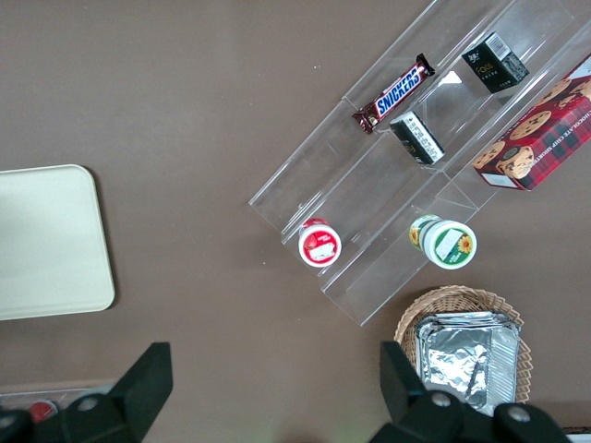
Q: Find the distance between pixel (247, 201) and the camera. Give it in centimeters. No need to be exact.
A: about 62cm
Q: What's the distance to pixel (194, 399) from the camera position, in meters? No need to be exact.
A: about 0.69m
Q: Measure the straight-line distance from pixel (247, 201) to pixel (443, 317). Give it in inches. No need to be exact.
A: about 15in
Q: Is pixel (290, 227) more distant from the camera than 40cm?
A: yes
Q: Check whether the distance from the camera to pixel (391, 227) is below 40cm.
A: no
